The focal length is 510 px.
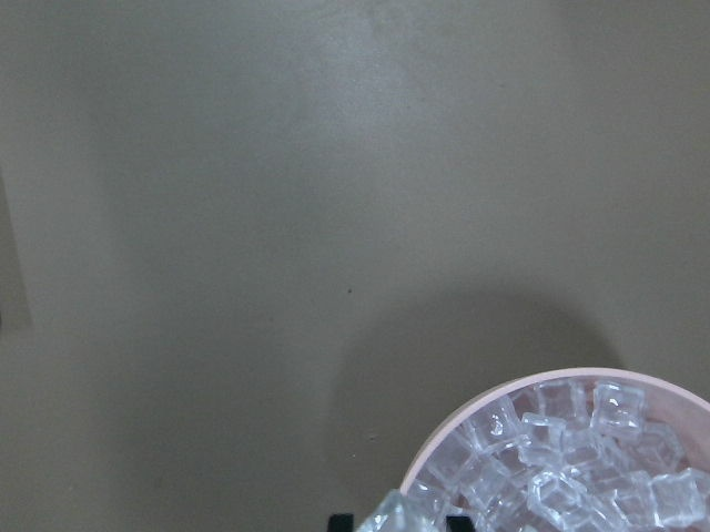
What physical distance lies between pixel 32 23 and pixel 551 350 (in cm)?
41.5

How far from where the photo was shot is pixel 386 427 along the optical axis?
0.329m

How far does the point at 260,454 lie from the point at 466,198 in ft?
0.702

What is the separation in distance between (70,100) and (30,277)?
0.402 feet

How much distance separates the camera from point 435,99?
0.346 m

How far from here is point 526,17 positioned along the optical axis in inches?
13.77

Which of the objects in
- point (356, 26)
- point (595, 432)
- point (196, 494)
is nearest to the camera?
point (595, 432)

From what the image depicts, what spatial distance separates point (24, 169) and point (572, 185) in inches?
14.44

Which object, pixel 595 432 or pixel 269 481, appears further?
pixel 269 481

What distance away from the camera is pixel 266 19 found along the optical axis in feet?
1.152

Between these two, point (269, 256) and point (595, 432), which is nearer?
point (595, 432)

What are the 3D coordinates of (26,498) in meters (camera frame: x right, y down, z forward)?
(-0.212, 0.150, 0.327)

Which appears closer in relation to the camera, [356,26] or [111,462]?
[111,462]

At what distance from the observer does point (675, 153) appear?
34.2 centimetres

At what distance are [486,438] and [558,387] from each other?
49mm

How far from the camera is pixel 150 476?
1.076 ft

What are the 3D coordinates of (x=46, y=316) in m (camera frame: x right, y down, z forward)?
(-0.204, 0.034, 0.336)

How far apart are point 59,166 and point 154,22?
0.386 ft

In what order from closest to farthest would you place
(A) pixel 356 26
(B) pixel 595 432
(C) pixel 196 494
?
(B) pixel 595 432, (C) pixel 196 494, (A) pixel 356 26

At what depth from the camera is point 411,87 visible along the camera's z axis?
0.347 m

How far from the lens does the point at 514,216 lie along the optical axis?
340 mm

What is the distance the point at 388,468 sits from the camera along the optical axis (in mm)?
327

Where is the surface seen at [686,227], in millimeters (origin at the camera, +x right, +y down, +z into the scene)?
(218, -24, 338)
